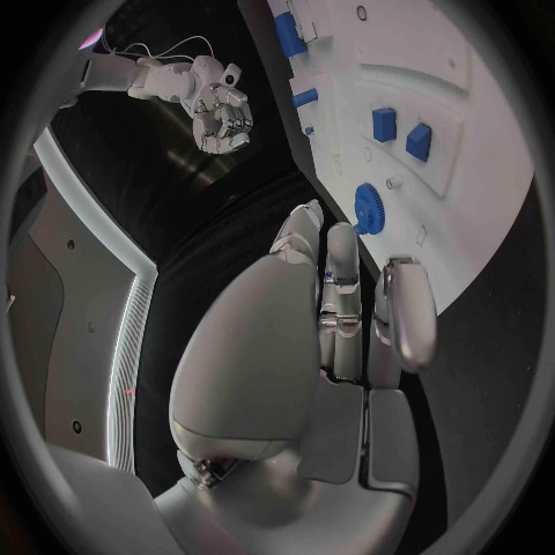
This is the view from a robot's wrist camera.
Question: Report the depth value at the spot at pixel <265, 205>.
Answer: 110.7 cm.

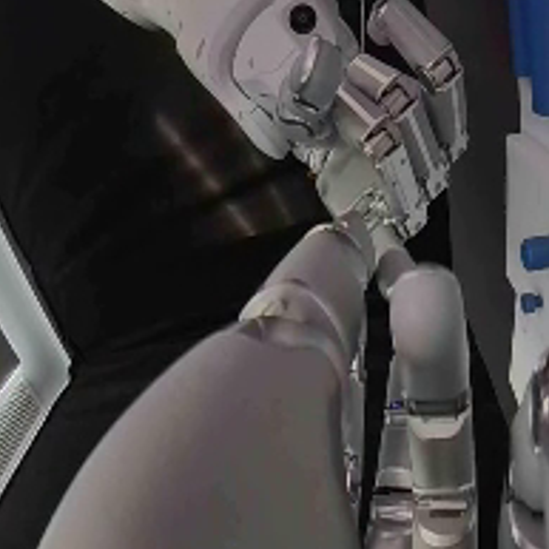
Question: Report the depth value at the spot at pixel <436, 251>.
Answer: 123.8 cm.

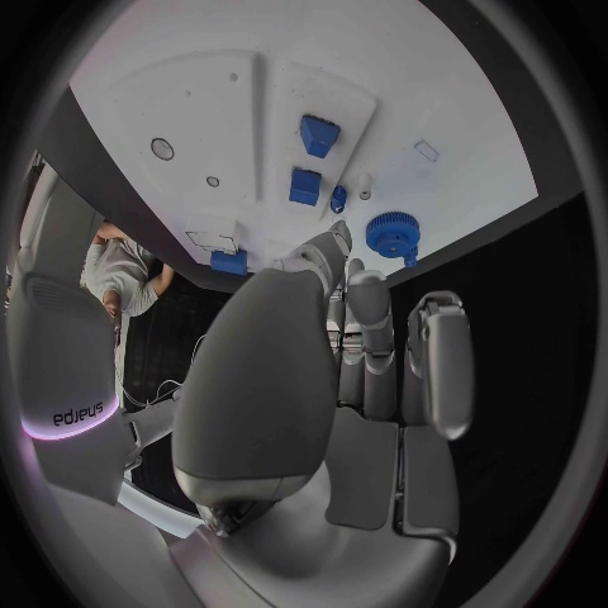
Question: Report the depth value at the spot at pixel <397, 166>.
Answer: 10.1 cm.

